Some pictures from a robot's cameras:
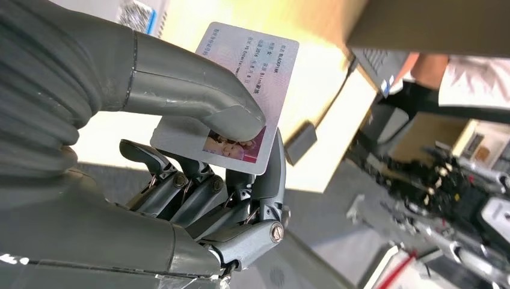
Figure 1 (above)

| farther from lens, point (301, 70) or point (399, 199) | point (399, 199) |
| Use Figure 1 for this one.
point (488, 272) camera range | 1.5m |
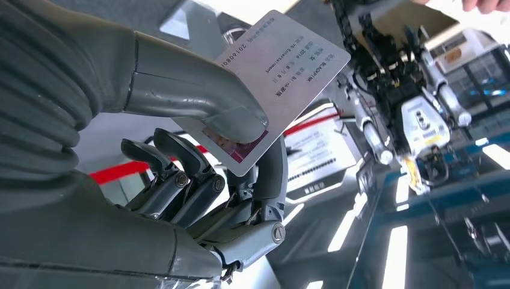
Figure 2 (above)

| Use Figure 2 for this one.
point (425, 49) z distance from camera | 1.9m |
